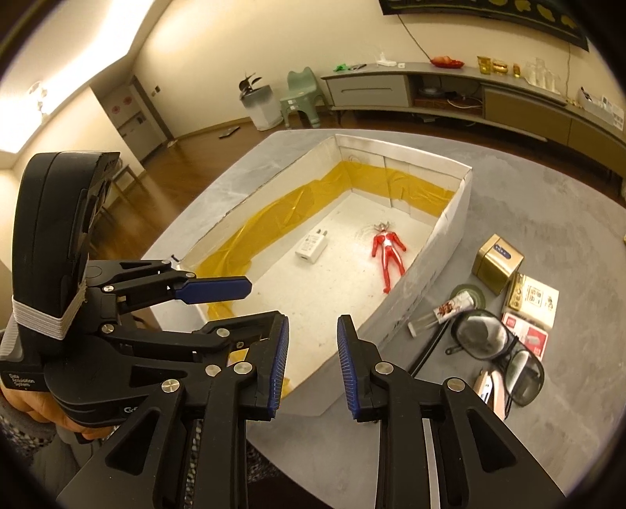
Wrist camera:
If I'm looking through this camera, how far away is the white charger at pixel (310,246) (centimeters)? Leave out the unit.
35.7

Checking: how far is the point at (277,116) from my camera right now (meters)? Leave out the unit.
2.194

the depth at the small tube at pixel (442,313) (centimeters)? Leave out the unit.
23.6

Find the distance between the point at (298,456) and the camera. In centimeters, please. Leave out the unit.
20.3

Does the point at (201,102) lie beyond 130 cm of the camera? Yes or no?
Yes

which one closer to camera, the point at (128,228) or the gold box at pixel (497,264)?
gold box at pixel (497,264)

